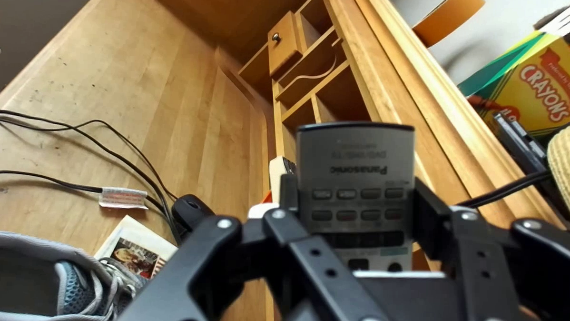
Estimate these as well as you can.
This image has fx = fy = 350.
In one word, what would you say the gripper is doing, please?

Grasping

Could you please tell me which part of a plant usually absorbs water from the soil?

The roots usually absorb water from the soil.

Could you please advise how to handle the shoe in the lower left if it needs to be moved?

Lift it gently by the heel or sides, keeping its laces clear of the nearby cords.

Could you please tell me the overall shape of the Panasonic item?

It is roughly rectangular, with a slightly curved end.

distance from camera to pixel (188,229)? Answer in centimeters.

53.5 cm

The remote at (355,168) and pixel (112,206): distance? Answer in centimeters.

42.6 cm

